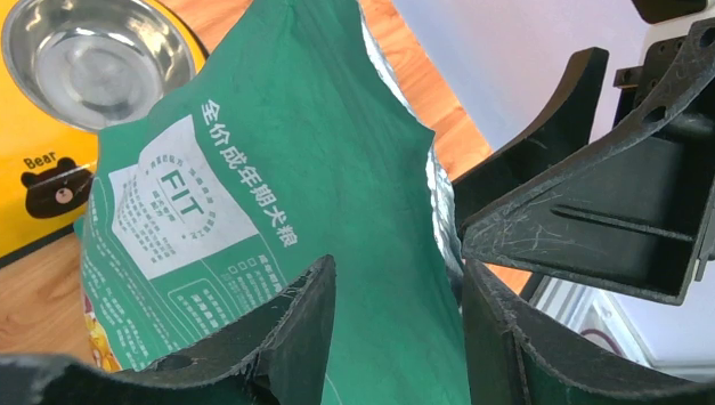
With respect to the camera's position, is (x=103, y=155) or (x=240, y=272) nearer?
(x=240, y=272)

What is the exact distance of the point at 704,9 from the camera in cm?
19.8

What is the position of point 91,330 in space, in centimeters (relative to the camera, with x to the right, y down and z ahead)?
(-14.2, 6.9, 27.6)

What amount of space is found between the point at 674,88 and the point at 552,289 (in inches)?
24.61

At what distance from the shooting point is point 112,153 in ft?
0.776

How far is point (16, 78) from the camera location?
1.282ft

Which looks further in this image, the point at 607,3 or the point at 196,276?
the point at 607,3

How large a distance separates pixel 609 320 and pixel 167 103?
2.632 ft

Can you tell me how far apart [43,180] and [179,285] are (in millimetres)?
220

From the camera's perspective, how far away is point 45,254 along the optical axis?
0.405 m

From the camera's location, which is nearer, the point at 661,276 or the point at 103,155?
the point at 661,276

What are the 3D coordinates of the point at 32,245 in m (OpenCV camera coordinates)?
(-0.248, 0.033, 0.398)

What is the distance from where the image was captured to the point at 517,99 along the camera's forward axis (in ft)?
2.343

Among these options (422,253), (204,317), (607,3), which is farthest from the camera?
(607,3)

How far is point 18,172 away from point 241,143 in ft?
0.893

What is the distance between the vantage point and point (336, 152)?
16.8 centimetres

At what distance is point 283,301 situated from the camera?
4.20 inches

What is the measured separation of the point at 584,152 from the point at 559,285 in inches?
25.10

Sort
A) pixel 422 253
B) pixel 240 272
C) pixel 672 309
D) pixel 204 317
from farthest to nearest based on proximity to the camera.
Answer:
pixel 672 309
pixel 204 317
pixel 240 272
pixel 422 253

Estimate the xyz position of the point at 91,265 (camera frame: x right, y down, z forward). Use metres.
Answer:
(-0.133, 0.032, 0.259)

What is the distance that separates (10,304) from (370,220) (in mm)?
347

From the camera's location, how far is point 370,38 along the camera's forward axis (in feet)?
0.472

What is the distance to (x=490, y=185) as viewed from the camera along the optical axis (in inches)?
8.86
